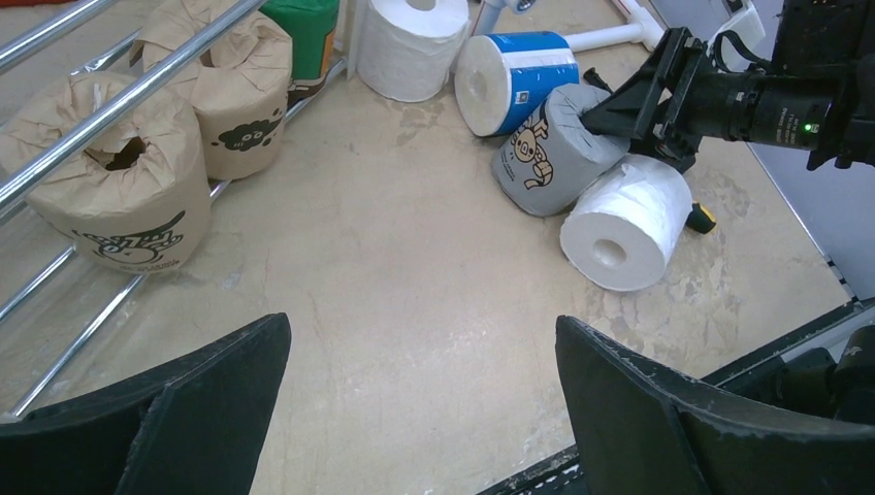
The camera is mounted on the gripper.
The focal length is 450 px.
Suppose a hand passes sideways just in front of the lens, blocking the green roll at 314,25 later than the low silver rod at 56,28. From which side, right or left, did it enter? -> left
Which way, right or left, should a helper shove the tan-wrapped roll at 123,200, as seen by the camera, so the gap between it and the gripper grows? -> left
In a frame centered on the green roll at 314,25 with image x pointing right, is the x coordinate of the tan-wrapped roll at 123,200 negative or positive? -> negative
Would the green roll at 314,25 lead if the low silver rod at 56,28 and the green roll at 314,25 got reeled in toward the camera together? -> no
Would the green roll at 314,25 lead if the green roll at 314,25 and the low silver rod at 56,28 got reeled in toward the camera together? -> no
